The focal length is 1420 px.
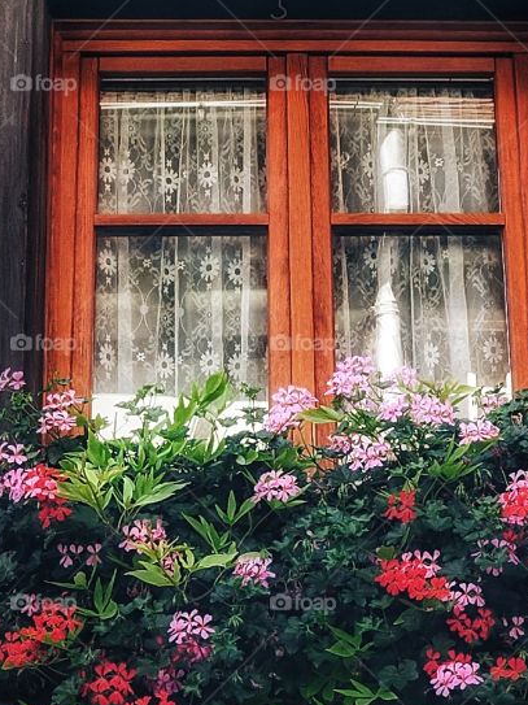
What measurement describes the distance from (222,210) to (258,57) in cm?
45

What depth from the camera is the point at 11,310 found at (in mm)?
3442

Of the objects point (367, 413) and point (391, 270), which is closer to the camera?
point (367, 413)

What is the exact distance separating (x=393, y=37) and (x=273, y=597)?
1.77m

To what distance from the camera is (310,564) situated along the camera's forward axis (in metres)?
2.81

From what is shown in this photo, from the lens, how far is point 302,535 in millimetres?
2855

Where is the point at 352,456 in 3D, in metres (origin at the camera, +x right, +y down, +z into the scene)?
(0.18, 0.22, 2.96)

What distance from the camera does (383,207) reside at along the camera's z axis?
12.5ft

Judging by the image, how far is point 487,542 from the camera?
9.23ft

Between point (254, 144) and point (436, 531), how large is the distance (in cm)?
142

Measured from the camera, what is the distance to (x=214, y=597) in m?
2.76

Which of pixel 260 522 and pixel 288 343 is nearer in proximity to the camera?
pixel 260 522

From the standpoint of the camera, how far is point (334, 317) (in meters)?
3.69

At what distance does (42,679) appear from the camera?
113 inches

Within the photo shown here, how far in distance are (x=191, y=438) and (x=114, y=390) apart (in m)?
0.62

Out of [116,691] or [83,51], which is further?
[83,51]

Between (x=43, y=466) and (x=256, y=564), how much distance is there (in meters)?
0.51

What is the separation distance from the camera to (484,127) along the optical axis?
390 centimetres

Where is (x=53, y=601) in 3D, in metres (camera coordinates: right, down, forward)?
(-0.43, 0.50, 2.84)

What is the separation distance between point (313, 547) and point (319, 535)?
29mm

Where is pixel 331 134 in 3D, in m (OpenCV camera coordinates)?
(0.18, -0.57, 3.88)
